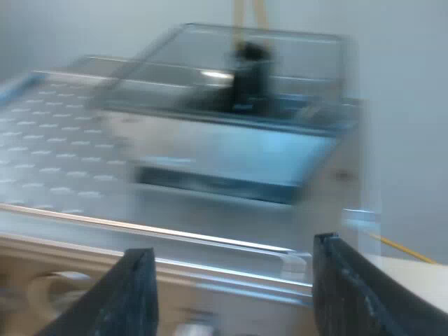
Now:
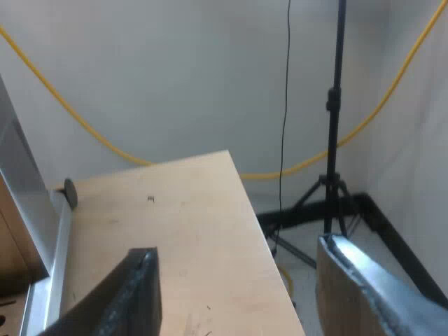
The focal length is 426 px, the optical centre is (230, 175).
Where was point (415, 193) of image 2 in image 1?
out of view
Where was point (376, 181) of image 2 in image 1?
out of view
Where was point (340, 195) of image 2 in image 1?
out of view
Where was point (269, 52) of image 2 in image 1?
out of view
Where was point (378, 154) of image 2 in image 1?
out of view
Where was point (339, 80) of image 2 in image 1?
out of view
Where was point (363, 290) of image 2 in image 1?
on the gripper
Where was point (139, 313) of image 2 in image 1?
on the gripper
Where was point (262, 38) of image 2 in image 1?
out of view
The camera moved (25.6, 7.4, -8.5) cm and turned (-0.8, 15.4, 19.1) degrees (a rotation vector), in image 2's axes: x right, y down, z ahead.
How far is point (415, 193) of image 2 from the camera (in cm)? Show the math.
Match in image 1: out of view, so can't triangulate
Depth by eye ≈ 138.6 cm
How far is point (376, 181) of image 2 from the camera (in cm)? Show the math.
Match in image 1: out of view, so can't triangulate
Depth by eye ≈ 163.9 cm
